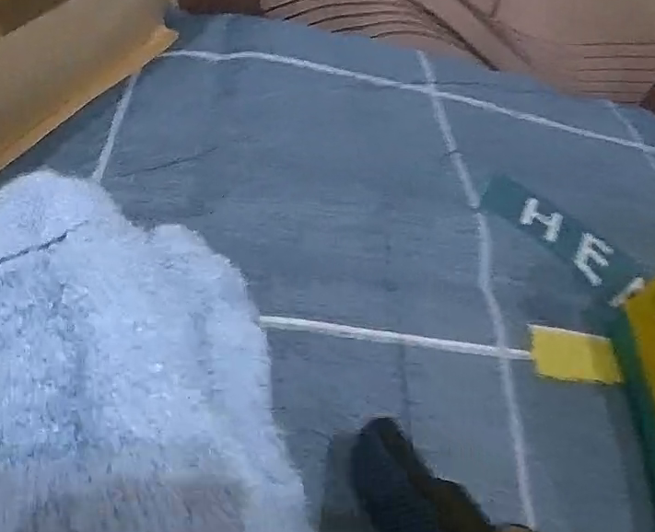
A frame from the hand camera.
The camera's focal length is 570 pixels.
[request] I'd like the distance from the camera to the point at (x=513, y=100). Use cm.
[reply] roughly 25.4 centimeters
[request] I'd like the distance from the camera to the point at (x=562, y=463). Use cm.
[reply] roughly 14.4 centimeters
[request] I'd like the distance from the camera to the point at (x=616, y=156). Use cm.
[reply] roughly 25.1 centimeters
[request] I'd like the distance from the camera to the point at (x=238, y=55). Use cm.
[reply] roughly 21.9 centimeters
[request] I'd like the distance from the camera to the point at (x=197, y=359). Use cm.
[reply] roughly 9.5 centimeters
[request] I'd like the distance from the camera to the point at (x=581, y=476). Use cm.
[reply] roughly 14.3 centimeters
